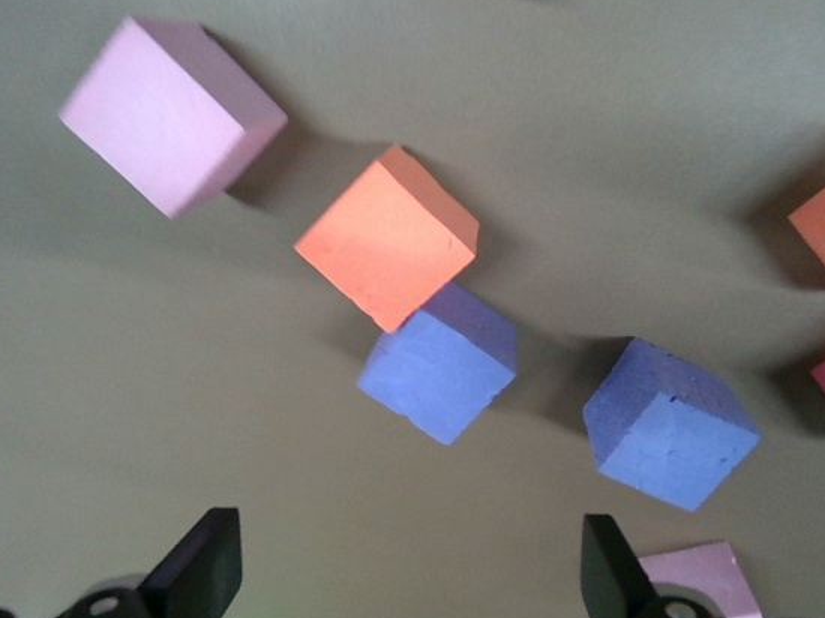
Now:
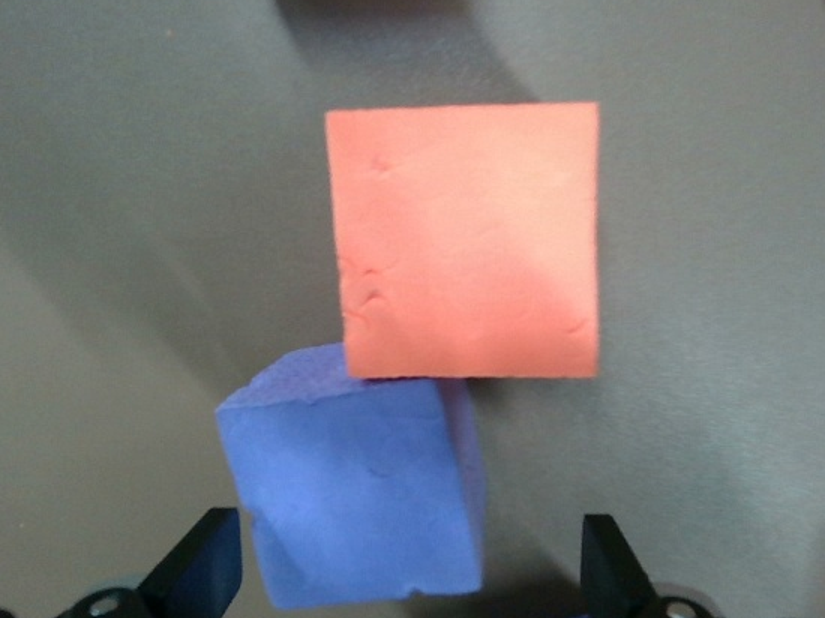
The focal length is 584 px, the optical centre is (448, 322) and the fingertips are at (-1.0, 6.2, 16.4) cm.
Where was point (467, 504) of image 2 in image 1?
[491, 351]
